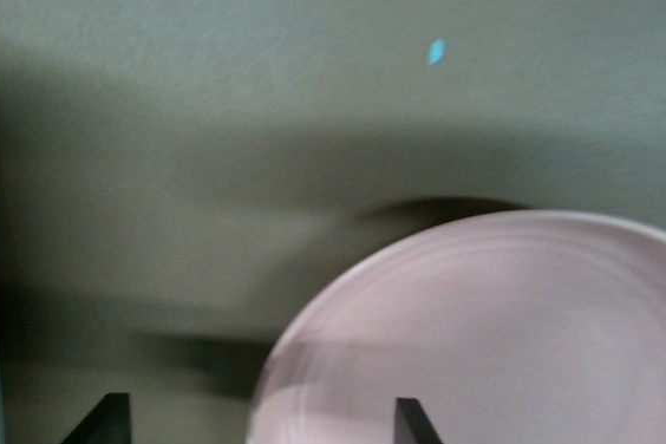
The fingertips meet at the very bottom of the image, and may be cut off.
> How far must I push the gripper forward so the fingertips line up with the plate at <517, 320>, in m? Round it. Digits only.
0.02
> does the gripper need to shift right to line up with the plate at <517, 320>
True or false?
true
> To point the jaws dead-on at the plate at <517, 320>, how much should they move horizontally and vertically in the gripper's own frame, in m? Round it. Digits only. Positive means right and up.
[0.10, 0.03]
